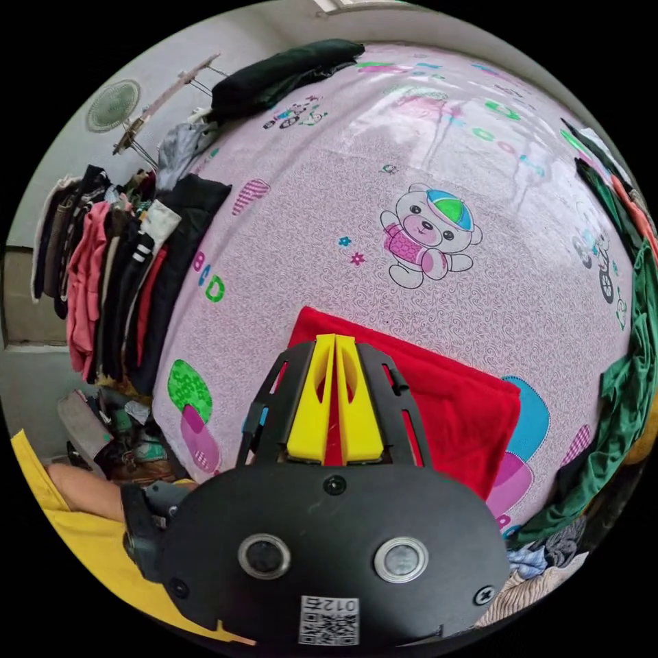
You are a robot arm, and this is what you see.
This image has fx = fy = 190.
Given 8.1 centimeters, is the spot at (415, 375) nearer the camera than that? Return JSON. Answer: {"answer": false}
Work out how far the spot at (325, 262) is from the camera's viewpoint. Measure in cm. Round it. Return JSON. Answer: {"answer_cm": 24}
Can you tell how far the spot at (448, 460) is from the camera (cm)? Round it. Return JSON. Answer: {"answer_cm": 16}
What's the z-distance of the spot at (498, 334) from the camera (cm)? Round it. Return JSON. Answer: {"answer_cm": 17}
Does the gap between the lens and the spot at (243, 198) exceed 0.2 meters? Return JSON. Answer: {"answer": true}
